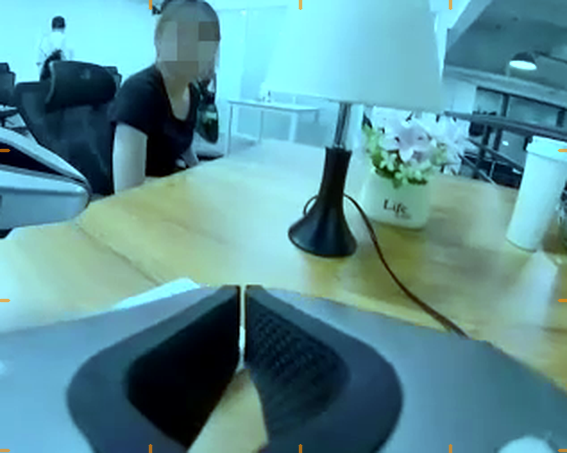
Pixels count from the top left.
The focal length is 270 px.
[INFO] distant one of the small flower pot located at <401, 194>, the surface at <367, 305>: the small flower pot located at <401, 194>
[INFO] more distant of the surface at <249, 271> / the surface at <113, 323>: the surface at <249, 271>
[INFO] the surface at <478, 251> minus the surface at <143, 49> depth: -351.0 cm
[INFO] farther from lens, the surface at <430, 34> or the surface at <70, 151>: the surface at <70, 151>
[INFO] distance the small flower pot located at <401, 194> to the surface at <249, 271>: 27.5 cm
